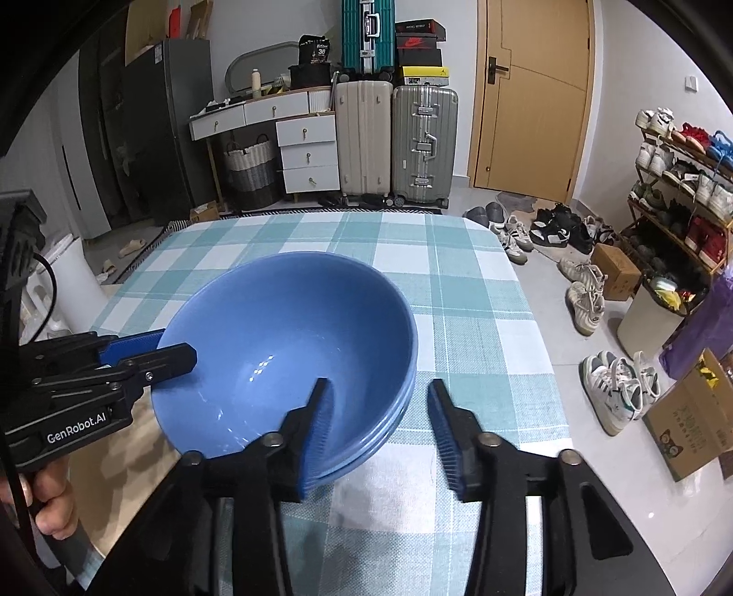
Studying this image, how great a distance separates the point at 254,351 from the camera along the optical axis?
8.71 inches

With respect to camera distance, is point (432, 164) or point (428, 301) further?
point (432, 164)

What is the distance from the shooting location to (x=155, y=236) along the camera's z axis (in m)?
1.615

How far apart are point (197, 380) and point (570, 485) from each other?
0.228 meters

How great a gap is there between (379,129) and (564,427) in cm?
169.2

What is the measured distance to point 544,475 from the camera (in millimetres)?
63

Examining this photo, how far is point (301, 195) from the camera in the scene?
1798 mm

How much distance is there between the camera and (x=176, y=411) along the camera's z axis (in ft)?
0.469

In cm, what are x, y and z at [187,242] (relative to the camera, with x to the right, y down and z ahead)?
(-42.9, -16.0, 49.8)

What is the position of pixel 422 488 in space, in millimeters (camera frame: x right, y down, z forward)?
(33, 139, 191)

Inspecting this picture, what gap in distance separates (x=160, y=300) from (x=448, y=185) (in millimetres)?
1694

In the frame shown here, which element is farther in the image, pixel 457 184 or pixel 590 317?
pixel 457 184

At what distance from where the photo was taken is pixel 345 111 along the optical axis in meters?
1.311

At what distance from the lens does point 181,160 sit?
1.405m

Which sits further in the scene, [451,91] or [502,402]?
[451,91]

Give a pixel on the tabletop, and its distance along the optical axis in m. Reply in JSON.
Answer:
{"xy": [458, 294], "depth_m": 0.359}

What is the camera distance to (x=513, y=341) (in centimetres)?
30.0

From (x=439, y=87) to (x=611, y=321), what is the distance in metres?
1.569
